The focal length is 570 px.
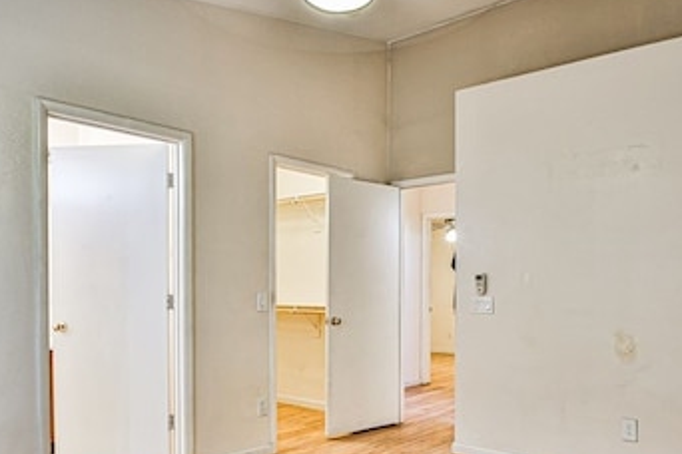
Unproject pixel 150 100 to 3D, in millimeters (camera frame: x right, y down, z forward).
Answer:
(-1134, -737, 3621)

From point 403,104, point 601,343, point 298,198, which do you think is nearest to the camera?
point 601,343

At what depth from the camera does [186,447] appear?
352 cm

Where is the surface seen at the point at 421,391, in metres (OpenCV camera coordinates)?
(0.98, 1.99, 6.61)

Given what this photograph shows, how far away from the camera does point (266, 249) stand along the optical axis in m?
4.09

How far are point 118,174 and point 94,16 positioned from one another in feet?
3.02

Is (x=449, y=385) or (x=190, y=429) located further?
(x=449, y=385)

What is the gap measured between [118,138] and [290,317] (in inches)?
95.6

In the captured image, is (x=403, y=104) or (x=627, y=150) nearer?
(x=627, y=150)

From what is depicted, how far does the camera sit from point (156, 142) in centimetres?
381

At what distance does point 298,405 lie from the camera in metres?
5.78

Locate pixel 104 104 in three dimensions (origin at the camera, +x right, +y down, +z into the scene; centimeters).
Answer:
(-133, -67, 343)

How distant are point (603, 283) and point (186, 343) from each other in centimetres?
261

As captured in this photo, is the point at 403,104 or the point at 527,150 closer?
the point at 527,150

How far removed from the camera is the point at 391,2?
4.23m

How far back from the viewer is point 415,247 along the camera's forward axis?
7.35m

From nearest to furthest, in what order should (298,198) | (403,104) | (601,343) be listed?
(601,343)
(403,104)
(298,198)

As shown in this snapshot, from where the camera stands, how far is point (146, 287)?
12.2ft

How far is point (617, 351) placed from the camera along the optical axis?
328cm

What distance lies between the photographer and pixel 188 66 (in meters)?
3.82

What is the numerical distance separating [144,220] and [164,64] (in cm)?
96

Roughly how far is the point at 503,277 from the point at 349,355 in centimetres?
143

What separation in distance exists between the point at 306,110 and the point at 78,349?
2.34m
